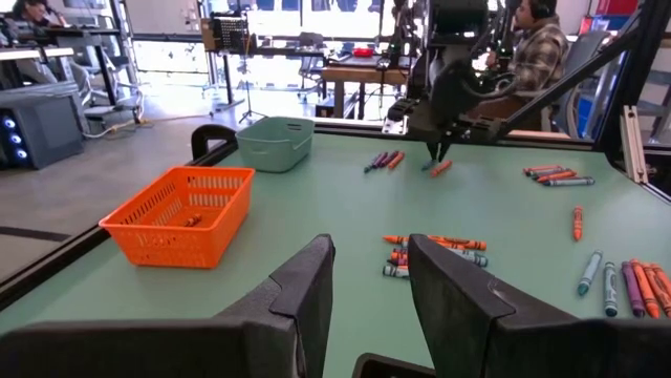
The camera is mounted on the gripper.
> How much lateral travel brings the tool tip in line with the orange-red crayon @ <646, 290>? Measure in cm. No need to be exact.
Best guess: 29 centimeters to the right.
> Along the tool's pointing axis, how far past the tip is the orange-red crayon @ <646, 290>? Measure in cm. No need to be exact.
About 18 centimeters, forward only.
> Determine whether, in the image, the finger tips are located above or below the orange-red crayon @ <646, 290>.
In the image, the finger tips are above the orange-red crayon @ <646, 290>.
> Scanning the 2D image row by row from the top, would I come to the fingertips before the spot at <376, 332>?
Yes.
